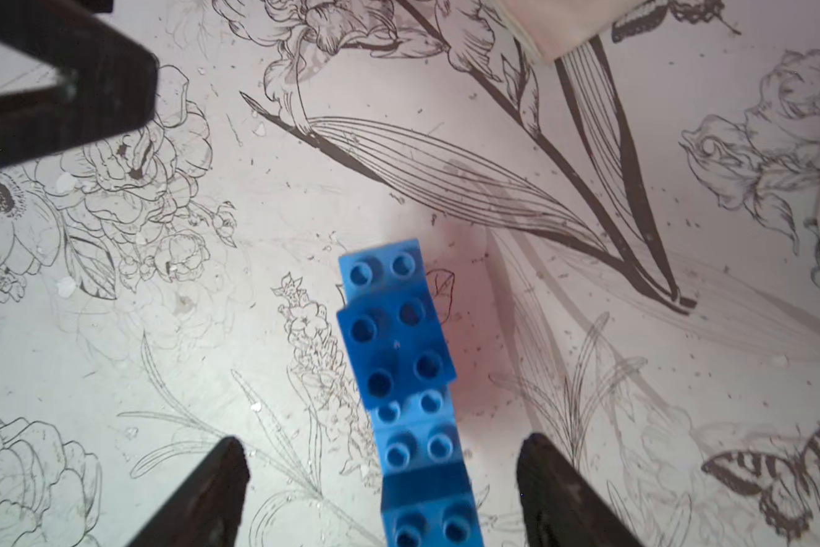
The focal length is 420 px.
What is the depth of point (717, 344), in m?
0.225
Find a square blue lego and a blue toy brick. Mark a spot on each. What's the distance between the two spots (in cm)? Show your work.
Square blue lego: pixel (388, 322), depth ≈ 13.4 cm
Blue toy brick: pixel (430, 526), depth ≈ 13.6 cm
Offset across the image ≈ 6.4 cm
Depth offset = 13.6 - 13.4 = 0.2 cm
Total distance = √(offset across the image² + depth offset²) = √(6.4² + 0.2²) = 6.4 cm
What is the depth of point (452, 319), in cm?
23.3
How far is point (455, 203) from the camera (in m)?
0.233
